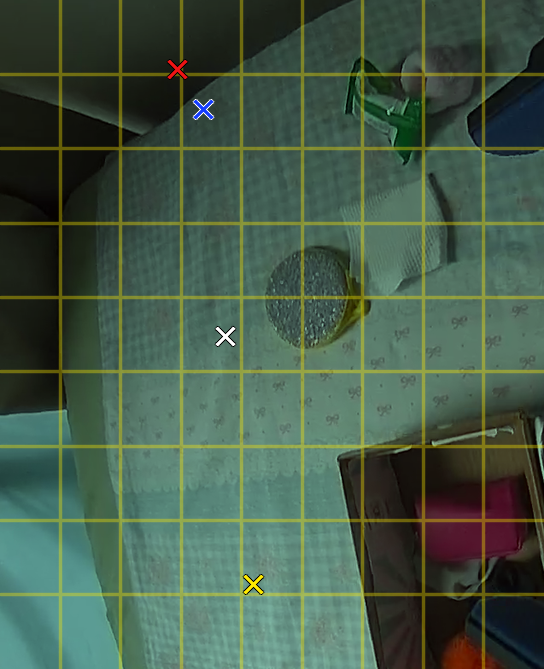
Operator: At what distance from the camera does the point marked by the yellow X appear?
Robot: 24 inches
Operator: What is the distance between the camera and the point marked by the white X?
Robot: 25 inches
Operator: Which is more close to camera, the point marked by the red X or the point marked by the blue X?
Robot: the point marked by the blue X
